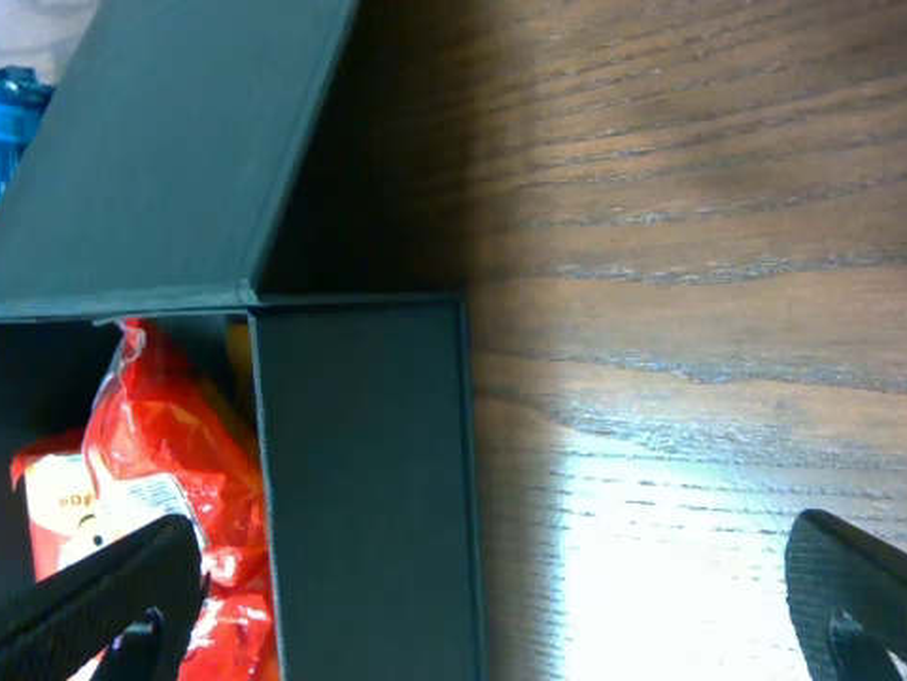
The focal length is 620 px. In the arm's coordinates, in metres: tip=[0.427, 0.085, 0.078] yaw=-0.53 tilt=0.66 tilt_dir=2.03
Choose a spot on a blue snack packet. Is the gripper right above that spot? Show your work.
Blue snack packet: at (8, 97)
Where the gripper would land: (663, 440)
Error right in the image ≈ -0.326 m
Error up in the image ≈ 0.138 m
Image right, in the arm's axes = (cos(yaw), sin(yaw)) = (cos(-0.53), sin(-0.53)) = (0.863, -0.506)
Image up, in the arm's axes = (-sin(yaw), cos(yaw)) = (0.506, 0.863)
Move = error right × image right + error up × image up = -0.326 × (0.863, -0.506) + 0.138 × (0.506, 0.863) = (-0.212, 0.284) m
Goal = tip + move = (0.427, 0.085) + (-0.212, 0.284) = (0.215, 0.369) m
Length of the move = √((-0.212)² + 0.284²) = 0.354 m
Lined up (within 0.02 m)? 0.354 ≥ 0.02, so no
